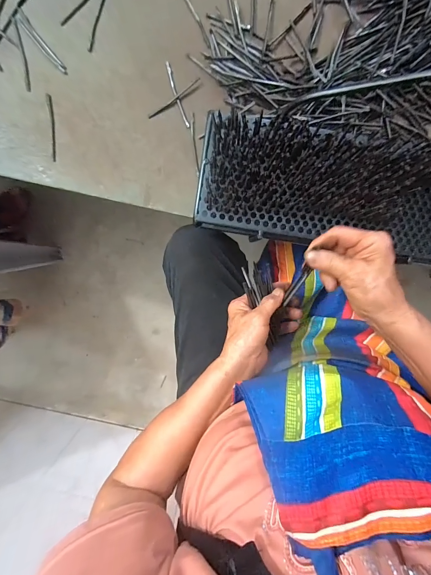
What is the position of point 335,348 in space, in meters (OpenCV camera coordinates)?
(0.182, 0.093, 0.392)

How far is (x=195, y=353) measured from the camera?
0.422 m

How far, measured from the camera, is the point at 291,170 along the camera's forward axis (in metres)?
0.340

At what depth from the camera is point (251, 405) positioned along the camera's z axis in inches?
10.02

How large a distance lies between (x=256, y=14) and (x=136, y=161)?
0.919 ft

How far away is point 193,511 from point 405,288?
1.104 m

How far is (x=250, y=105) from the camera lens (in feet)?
1.295

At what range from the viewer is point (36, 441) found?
2.956ft

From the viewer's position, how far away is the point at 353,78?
0.379 m

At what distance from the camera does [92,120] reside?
40.2cm

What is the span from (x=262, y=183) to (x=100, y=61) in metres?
0.315

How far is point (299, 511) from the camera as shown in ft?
0.584

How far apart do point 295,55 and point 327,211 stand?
9.90 inches

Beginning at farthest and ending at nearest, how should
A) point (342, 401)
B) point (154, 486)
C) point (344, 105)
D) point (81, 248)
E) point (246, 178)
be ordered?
point (81, 248)
point (344, 105)
point (246, 178)
point (154, 486)
point (342, 401)

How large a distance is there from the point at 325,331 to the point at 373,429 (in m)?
0.228

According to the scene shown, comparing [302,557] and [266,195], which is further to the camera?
[266,195]

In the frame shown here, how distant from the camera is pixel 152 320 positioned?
100.3 cm

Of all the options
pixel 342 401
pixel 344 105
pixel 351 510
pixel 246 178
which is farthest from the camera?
pixel 344 105

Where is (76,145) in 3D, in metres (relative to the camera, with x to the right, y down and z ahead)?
(-0.218, -0.224, 0.407)

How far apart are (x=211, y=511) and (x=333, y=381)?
0.159m

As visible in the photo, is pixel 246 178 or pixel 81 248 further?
pixel 81 248

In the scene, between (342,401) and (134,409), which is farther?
(134,409)

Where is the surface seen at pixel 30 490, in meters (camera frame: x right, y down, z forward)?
(-0.538, 0.590, 0.754)
